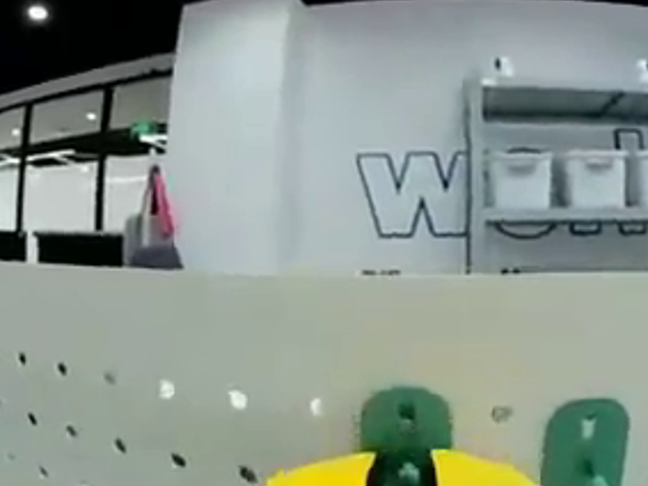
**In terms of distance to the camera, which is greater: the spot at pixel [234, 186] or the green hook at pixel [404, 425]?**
spot at pixel [234, 186]

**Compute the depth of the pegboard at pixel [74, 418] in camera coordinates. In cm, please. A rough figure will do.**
16

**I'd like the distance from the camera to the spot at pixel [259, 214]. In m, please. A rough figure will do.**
2.45

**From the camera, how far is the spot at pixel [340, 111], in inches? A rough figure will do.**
103

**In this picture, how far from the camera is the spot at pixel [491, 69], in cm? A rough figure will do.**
193

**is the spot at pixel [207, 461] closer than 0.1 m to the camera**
No

